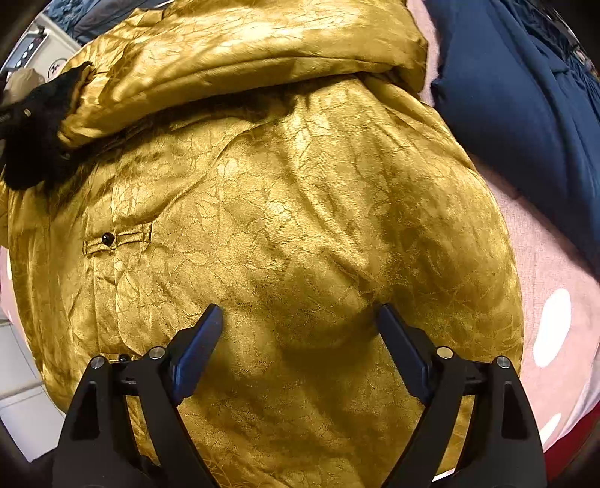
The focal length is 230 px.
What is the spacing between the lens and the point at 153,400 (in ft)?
0.155

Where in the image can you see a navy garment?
(525,94)

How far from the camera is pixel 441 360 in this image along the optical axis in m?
0.065

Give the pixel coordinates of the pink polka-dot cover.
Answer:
(543, 262)

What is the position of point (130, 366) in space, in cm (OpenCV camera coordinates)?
(-6.1, 4.3, 5.8)

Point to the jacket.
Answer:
(300, 187)

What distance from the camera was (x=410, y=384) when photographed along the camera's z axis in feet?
0.230

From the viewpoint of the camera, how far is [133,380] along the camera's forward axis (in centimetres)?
5.3

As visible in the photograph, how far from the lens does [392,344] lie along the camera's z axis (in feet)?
0.307

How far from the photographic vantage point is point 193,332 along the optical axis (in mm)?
85

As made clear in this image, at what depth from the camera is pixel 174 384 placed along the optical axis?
6.0cm

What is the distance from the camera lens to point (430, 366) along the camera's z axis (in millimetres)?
66

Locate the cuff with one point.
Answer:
(33, 124)

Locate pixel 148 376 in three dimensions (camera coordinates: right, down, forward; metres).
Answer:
(-0.051, 0.044, 0.056)
